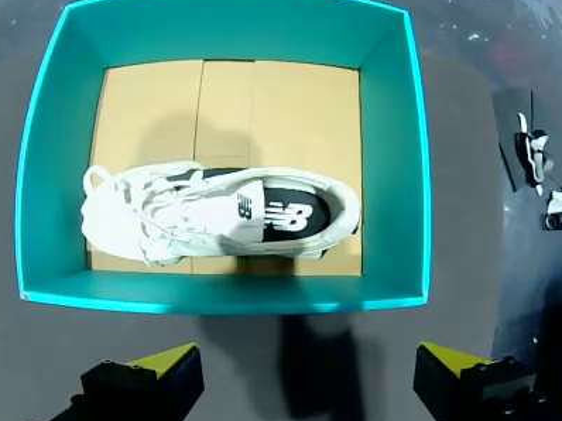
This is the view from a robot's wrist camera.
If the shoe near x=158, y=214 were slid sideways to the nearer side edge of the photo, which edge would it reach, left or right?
Left
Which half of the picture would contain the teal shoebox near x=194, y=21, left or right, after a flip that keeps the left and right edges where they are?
Left
